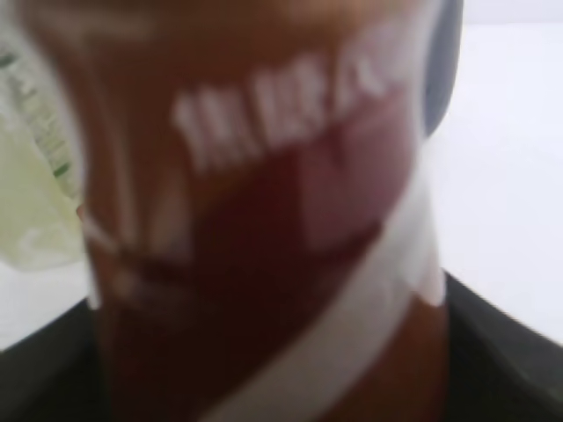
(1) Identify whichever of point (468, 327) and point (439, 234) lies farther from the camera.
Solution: Point (439, 234).
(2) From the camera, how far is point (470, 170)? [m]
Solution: 0.196m.
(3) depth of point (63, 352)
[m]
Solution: 0.074m.
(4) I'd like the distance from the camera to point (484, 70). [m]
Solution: 0.257m.
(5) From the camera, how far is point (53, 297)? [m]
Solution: 0.158m.
